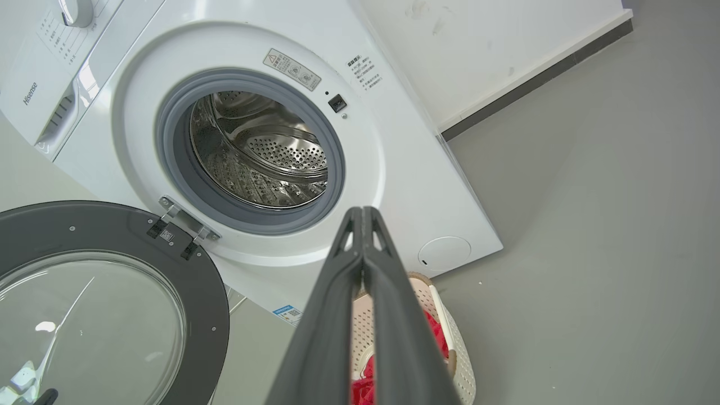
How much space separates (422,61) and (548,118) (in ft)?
1.420

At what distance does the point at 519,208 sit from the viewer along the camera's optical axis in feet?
2.262

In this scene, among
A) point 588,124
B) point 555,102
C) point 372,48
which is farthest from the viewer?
point 555,102

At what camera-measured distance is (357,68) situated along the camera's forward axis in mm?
396

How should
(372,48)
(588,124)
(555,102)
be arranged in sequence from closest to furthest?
1. (372,48)
2. (588,124)
3. (555,102)

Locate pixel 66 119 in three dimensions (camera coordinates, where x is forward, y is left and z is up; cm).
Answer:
(45.7, 49.5, 13.6)

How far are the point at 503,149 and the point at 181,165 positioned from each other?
868 millimetres

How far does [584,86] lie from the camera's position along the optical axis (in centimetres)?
82.3

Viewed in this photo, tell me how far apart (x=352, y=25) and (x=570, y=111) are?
29.85 inches

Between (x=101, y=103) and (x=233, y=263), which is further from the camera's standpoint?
(x=233, y=263)

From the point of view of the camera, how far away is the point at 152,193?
56.9cm

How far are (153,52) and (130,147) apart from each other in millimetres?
200

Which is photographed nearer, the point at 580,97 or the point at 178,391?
the point at 178,391

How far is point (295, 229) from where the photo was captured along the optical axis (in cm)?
61.0

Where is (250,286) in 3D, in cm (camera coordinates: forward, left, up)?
(71.1, 27.1, -22.1)

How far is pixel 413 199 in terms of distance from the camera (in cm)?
53.1

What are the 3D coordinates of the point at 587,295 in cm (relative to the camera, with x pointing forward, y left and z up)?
(48.0, -40.7, -16.9)

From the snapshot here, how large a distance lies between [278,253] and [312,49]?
44.9 cm

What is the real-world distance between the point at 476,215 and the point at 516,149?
0.413 metres

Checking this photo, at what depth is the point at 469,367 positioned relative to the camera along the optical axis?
462 mm

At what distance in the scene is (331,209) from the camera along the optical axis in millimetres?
576

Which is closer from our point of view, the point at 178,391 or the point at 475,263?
the point at 178,391

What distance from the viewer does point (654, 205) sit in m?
0.501
